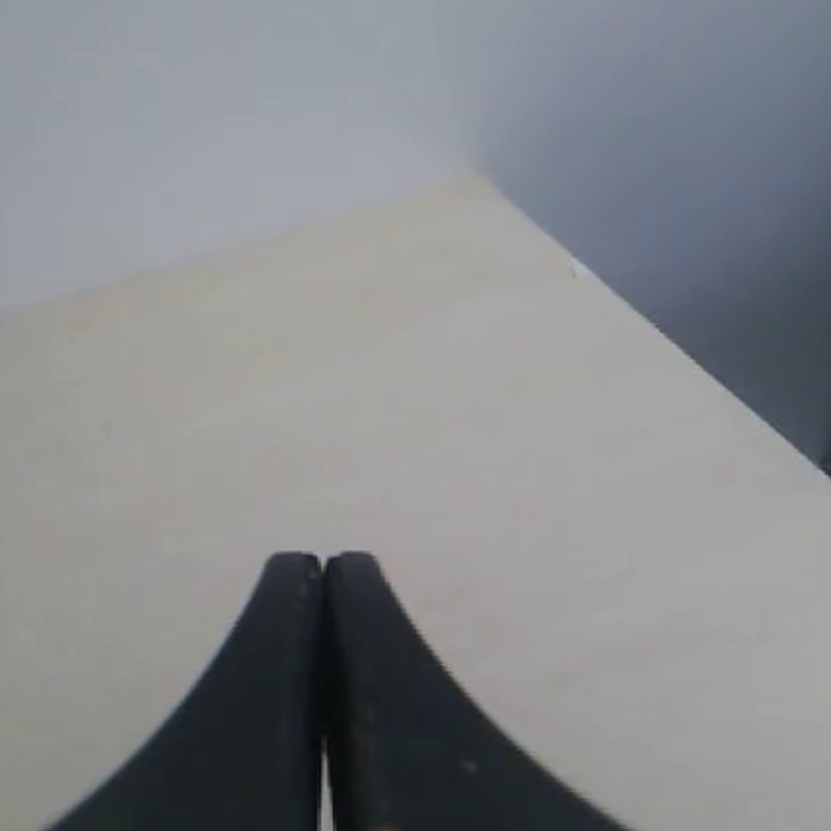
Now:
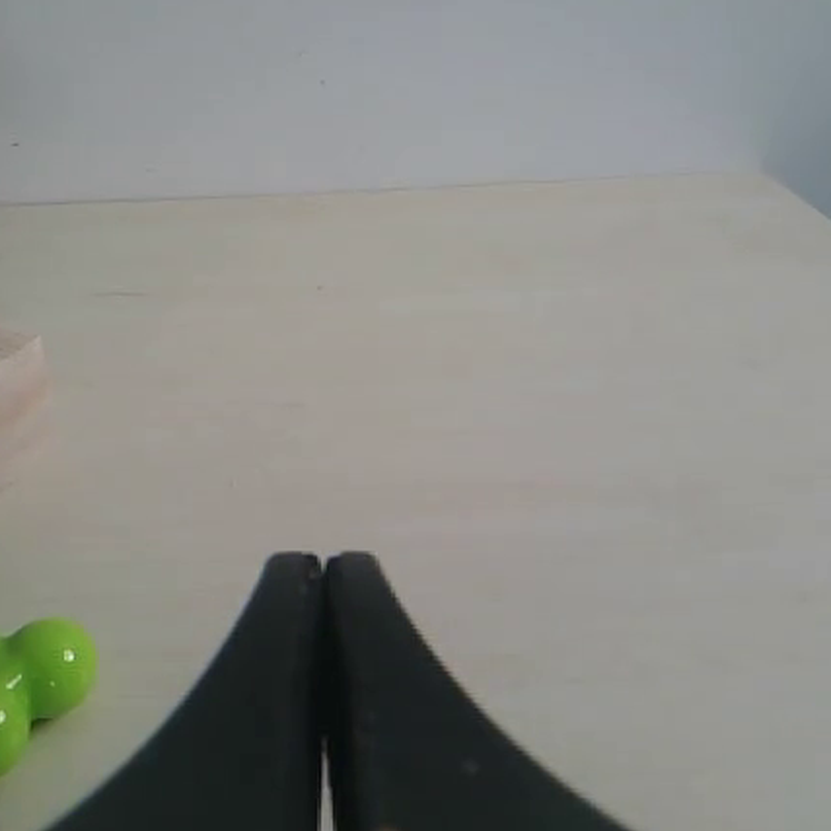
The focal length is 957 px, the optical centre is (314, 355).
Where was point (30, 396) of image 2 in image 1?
out of view
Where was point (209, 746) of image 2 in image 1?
on the gripper
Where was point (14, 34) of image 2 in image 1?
out of view
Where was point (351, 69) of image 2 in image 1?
[87, 185]
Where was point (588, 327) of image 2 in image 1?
[355, 417]
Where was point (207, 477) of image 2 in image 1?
[47, 696]
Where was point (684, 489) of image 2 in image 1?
[451, 589]
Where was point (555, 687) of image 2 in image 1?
out of view
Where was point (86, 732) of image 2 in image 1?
out of view
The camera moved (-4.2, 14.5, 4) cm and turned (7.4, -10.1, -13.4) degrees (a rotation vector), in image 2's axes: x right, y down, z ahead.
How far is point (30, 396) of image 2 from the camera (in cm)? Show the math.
In image 1: out of view, so can't triangulate
Depth ≈ 41.3 cm
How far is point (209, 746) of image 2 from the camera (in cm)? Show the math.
In image 1: it moves with the camera, so can't triangulate
Depth ≈ 7.5 cm
